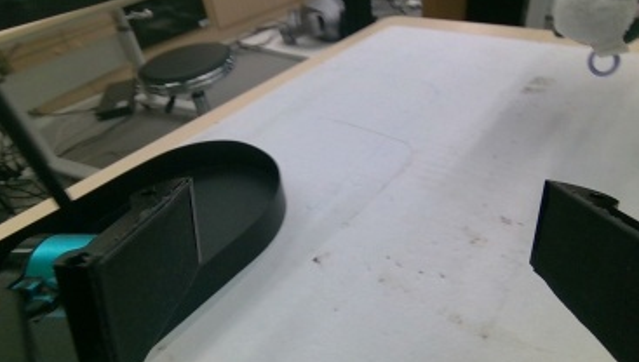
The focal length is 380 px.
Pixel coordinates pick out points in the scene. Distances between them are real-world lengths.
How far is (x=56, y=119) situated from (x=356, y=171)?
2.361m

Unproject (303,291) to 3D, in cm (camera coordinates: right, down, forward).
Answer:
(-1.1, 7.6, 26.0)

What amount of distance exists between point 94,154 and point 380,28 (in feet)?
5.132

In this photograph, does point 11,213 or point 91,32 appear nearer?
point 11,213

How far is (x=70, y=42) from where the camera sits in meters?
1.706

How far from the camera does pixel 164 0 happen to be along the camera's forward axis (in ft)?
8.239

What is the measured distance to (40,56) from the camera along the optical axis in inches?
60.65

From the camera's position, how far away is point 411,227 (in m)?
0.293

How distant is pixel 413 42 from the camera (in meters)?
0.595

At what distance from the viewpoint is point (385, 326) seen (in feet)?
0.761

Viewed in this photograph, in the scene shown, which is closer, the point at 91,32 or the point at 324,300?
the point at 324,300

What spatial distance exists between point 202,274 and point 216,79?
1055 mm

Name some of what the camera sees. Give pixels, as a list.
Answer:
- small key ring [605, 63]

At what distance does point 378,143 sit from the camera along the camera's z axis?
15.29 inches

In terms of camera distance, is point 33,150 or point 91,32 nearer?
point 33,150

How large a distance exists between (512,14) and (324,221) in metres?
2.104

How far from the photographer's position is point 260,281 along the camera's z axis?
272 mm

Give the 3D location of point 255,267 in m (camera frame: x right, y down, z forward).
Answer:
(-0.048, 0.064, 0.282)
